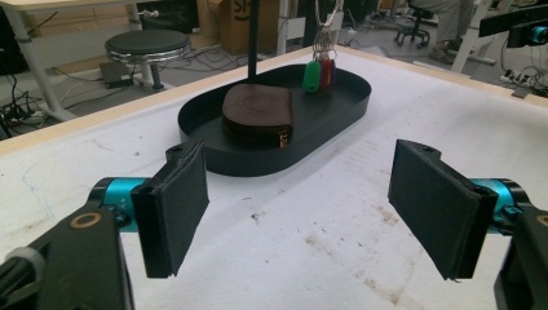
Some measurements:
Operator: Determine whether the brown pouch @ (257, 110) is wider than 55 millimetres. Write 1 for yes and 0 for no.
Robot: 1
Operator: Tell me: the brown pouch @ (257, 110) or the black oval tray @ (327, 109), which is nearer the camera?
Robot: the brown pouch
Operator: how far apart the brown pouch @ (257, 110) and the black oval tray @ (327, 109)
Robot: 121 millimetres
